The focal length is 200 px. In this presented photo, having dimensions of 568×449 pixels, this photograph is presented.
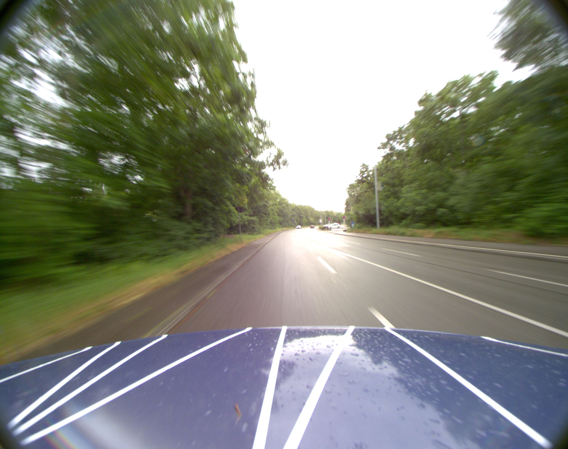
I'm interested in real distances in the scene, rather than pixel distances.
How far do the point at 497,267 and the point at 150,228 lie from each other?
47.7ft

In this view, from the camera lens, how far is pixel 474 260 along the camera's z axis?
27.0 ft

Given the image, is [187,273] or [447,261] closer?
[187,273]

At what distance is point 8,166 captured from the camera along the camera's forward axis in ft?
14.5

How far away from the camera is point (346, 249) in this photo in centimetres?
1263

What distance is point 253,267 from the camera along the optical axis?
26.4 ft

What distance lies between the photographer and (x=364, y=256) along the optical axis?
9.91 metres

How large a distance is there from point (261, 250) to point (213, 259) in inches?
185

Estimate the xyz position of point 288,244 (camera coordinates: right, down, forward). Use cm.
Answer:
(32, 150, 1711)

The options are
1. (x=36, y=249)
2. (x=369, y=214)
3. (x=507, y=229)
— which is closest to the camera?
(x=36, y=249)

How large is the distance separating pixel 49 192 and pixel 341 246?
44.2 feet

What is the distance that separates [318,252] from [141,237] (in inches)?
342

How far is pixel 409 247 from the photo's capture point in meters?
12.9

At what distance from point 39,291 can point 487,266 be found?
12.9 meters

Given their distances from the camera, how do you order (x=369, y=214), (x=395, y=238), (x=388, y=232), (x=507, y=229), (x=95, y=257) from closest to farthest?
(x=95, y=257), (x=507, y=229), (x=395, y=238), (x=388, y=232), (x=369, y=214)

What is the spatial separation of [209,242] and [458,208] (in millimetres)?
18402

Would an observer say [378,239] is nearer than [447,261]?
No

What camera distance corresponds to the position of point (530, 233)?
32.7 feet

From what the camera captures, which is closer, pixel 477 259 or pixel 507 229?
pixel 477 259

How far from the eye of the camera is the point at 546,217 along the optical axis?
374 inches

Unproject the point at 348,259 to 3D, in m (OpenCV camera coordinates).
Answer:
(2.94, 1.49, 9.20)

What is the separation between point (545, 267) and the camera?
673 cm

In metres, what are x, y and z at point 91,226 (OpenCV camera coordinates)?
(-6.92, 0.00, 7.11)
